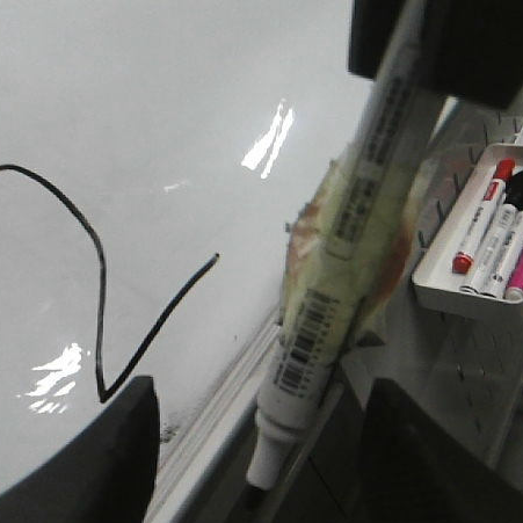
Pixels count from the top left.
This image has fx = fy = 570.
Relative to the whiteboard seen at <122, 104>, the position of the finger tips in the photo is lower.
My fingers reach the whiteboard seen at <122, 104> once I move 2.4 inches to the left, 1.7 inches up and 7.0 inches forward.
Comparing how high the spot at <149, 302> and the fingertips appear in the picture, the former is higher.
